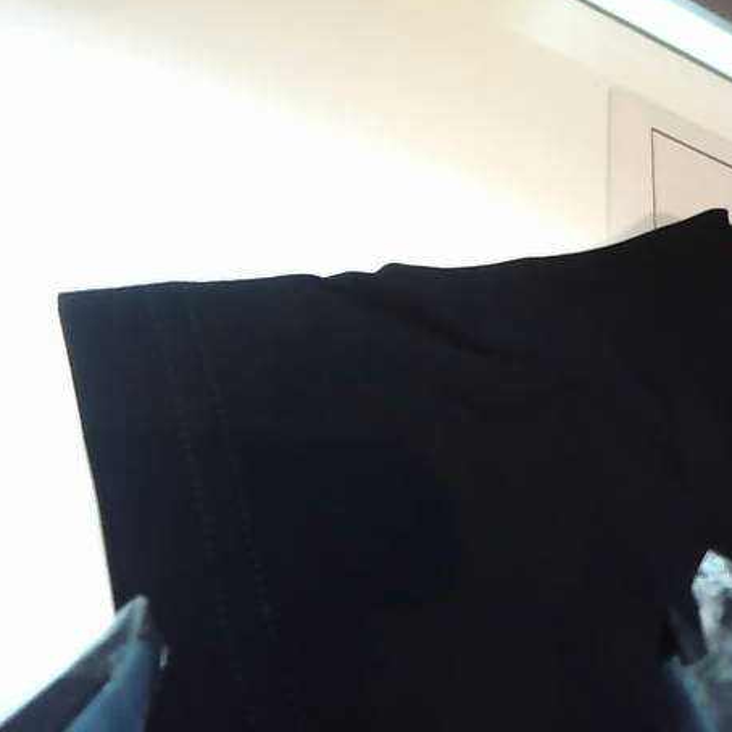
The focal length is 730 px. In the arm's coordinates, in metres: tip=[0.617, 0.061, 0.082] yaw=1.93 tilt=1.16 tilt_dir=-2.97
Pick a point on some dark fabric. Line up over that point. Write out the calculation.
Dark fabric: at (408, 497)
Going straight down, the gripper lands at: (338, 681)
Error right in the image ≈ 0.009 m
Error up in the image ≈ 0.032 m
Image right, in the arm's axes = (cos(yaw), sin(yaw)) = (cos(1.93), sin(1.93)) = (-0.352, 0.936)
Image up, in the arm's axes = (-sin(yaw), cos(yaw)) = (-0.936, -0.352)
Move = error right · image right + error up · image up = 0.009 · (-0.352, 0.936) + 0.032 · (-0.936, -0.352) = (-0.033, -0.003) m
Target = tip + move = (0.617, 0.061) + (-0.033, -0.003) = (0.584, 0.058) m
Length of the move = √((-0.033)² + (-0.003)²) = 0.033 m
Lined up before moving (within 0.02 m)? 0.033 ≥ 0.02, so no
